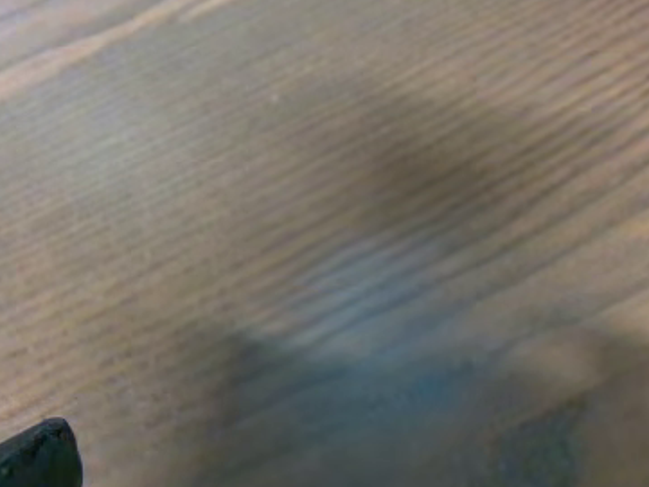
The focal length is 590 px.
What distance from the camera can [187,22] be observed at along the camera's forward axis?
0.223 m

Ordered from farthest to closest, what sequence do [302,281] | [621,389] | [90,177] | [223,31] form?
[223,31]
[90,177]
[302,281]
[621,389]

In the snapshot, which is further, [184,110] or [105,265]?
[184,110]

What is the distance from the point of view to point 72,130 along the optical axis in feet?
0.680

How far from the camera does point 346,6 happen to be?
0.688 feet

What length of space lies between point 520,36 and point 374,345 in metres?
0.113

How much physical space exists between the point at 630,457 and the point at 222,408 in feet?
0.314

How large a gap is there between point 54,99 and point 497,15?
0.159 metres

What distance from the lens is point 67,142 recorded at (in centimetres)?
20.5

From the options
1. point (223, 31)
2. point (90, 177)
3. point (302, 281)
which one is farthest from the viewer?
point (223, 31)

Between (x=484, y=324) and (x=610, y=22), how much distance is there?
4.37 inches

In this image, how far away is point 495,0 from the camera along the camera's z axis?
19.6 centimetres

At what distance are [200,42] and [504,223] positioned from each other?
13.0 cm

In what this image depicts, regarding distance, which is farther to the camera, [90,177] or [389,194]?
[90,177]

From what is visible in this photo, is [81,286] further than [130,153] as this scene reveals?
No

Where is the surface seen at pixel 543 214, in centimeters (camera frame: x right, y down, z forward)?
(5.9, -0.8, 15.4)

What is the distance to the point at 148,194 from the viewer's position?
0.186 m

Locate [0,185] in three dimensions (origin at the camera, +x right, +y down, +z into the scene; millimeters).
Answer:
(-108, -19, 201)

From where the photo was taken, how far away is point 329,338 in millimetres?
150

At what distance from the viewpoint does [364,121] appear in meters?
0.182

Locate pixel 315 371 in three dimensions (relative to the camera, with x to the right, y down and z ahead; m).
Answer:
(-0.002, 0.032, 0.147)

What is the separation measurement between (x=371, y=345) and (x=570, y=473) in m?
0.054

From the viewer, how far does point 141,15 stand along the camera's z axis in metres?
0.232
